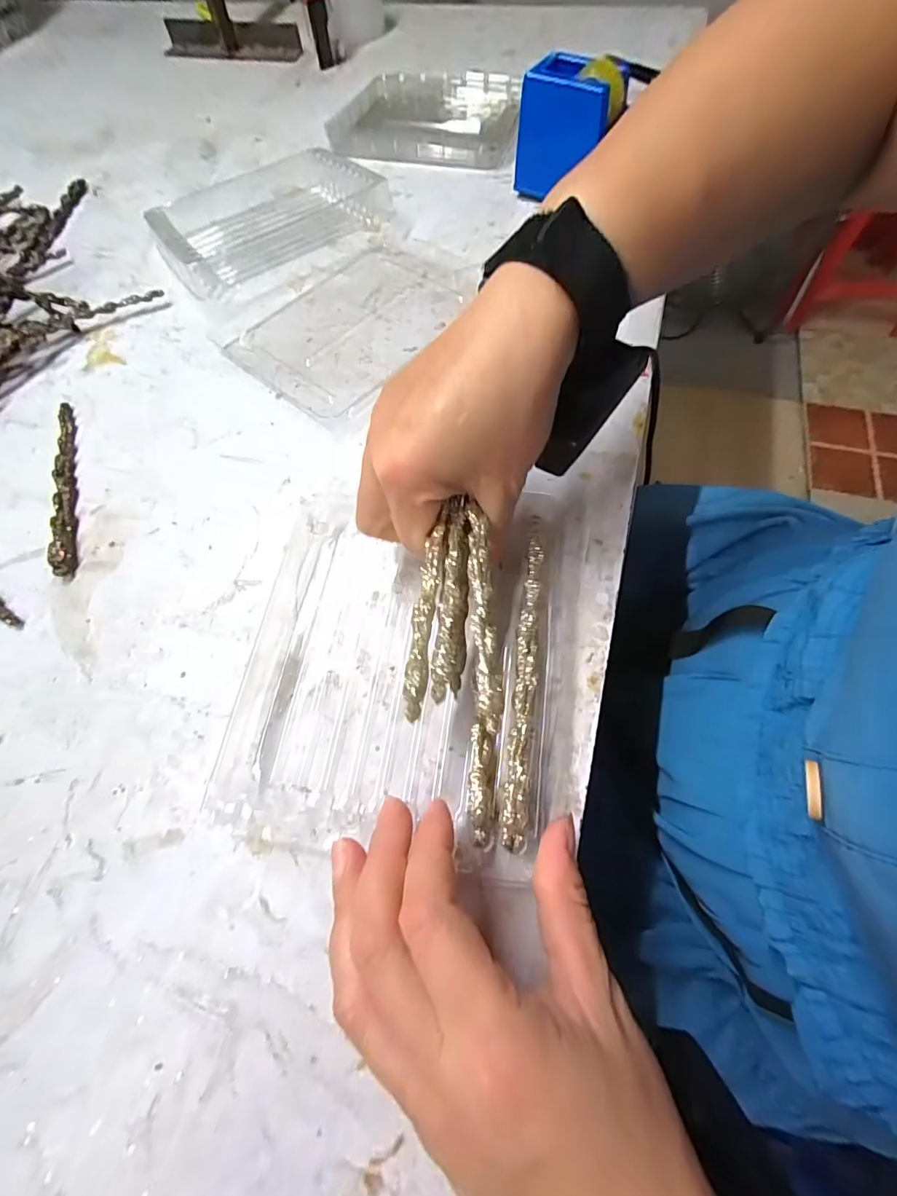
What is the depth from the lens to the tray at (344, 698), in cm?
23.5
